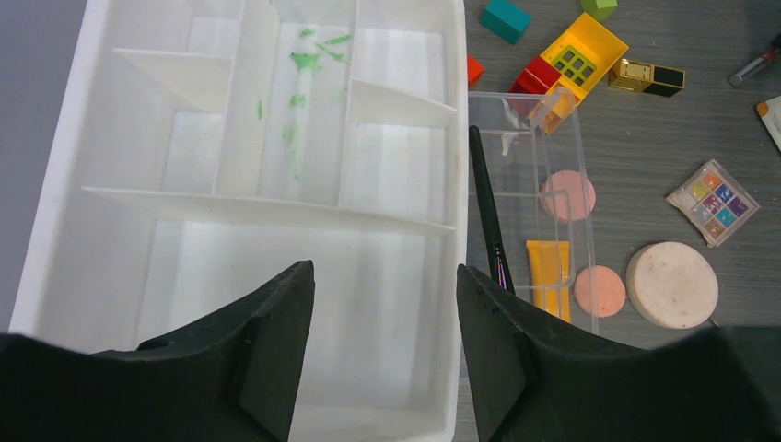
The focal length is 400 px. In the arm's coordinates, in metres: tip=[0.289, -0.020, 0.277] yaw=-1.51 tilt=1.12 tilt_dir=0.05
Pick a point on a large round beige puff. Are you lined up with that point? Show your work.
Large round beige puff: pixel (670, 276)
Spot straight below the gripper: (381, 285)
Gap right in the image: about 0.303 m
Gap up in the image: about 0.029 m
Image right, in the arm's axes = (cos(yaw), sin(yaw)) = (cos(-1.51), sin(-1.51)) = (0.061, -0.998)
Image up, in the arm's axes = (-sin(yaw), cos(yaw)) = (0.998, 0.061)
Move = gap right * image right + gap up * image up = 0.303 * (0.061, -0.998) + 0.029 * (0.998, 0.061) = (0.047, -0.301) m
Goal = tip + move = (0.289, -0.020) + (0.047, -0.301) = (0.336, -0.321) m
Length of the move = sqrt(0.047^2 + (-0.301)^2) = 0.305 m
Lined up (within 0.02 m)? 0.305 >= 0.02, so no
